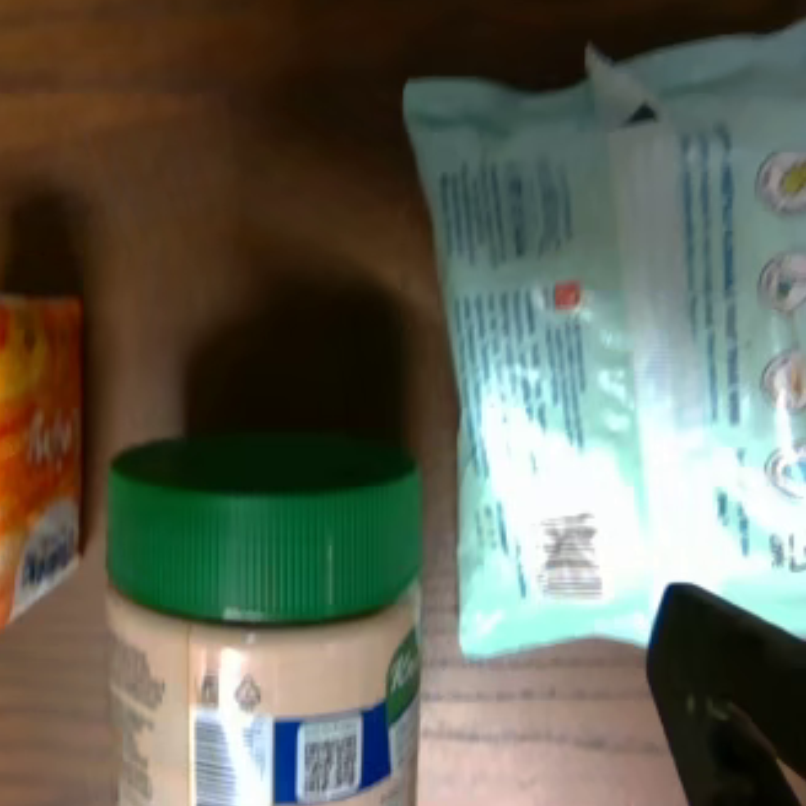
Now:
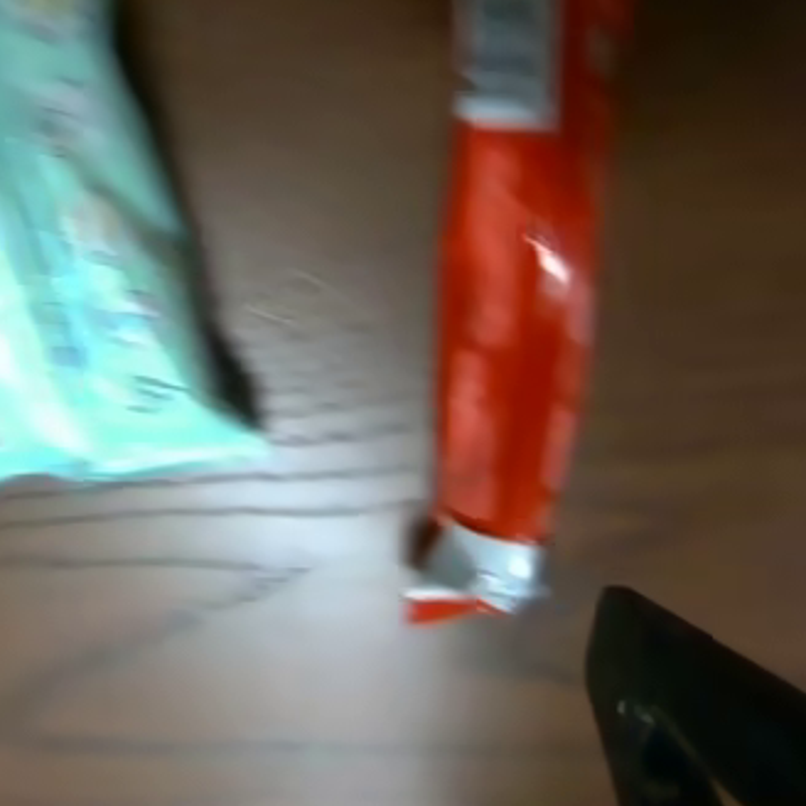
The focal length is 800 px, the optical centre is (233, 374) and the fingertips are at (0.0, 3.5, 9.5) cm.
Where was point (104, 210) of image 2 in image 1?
[797, 365]
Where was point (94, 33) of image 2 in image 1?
out of view
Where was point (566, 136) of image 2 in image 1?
out of view
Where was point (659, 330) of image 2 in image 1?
out of view
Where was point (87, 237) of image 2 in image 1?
[785, 386]
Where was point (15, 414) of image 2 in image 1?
[633, 567]
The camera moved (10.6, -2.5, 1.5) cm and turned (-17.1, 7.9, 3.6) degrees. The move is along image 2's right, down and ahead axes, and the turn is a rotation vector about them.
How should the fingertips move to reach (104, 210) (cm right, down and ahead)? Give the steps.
In image 1: (797, 365)
Lens distortion: small
With the camera's turn undone = (797, 365) rotated by (17.1, -7.9, -3.6) degrees = (661, 97)
Parallax in x = 661 - 104 = 557 px
Pixels from centre = 661 - 233 = 428 px
Depth = (focal length * move right - pixels from centre * move ahead) / parallax = (800 * 10.6 - 428 * 1.5) / 557 = (8480 - 642) / 557 = 7838 / 557 = 14.1 cm
Right of the camera = (x - centre x) * depth / focal length = (104 - 233) * 14.1 / 800 = -2.3 cm
Down from the camera = (y - centre y) * depth / focal length = (210 - 374) * 14.1 / 800 = -2.9 cm
From the fingertips = (right, down, depth) - fingertips = (-2.3, -2.9, 14.1) - (0.0, 3.5, 9.5) = (-2.3, -6.4, 4.6) cm
Between the fingers? no
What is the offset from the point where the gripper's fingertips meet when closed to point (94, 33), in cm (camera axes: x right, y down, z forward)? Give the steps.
In image 1: out of view, so can't triangulate
Depth by eye ≈ 12.6 cm
Right of the camera = (x - centre x) * depth / focal length = (94 - 233) * 12.6 / 800 = -2.2 cm
Down from the camera = (y - centre y) * depth / focal length = (33 - 374) * 12.6 / 800 = -5.4 cm
From the fingertips = (right, down, depth) - fingertips = (-2.2, -5.4, 12.6) - (0.0, 3.5, 9.5) = (-2.2, -8.9, 3.1) cm
Between the fingers? no
